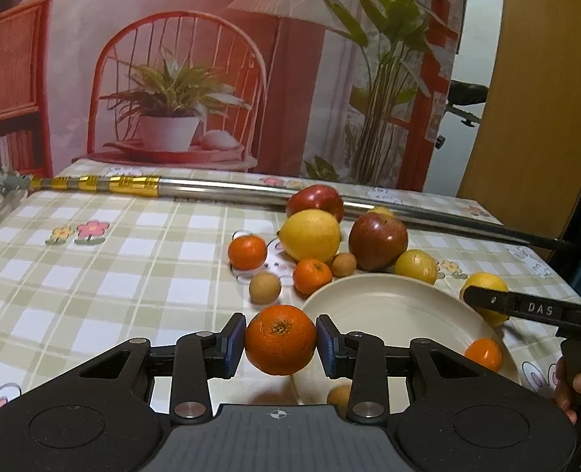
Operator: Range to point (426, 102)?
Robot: About 27.5 inches
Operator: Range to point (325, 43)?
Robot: About 22.9 inches
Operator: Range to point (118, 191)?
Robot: About 14.8 inches
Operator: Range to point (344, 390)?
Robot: About 6.7 inches
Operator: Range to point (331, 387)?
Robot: About 7.1 inches
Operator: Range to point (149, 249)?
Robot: About 11.3 inches
